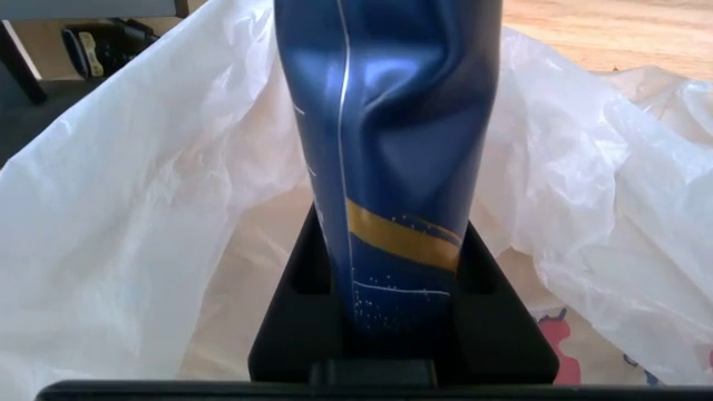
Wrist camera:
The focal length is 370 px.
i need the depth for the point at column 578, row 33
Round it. 10 in
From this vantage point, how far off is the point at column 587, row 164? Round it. 6 in
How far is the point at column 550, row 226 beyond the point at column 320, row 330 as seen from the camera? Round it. 3 in
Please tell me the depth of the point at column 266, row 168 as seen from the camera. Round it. 7 in
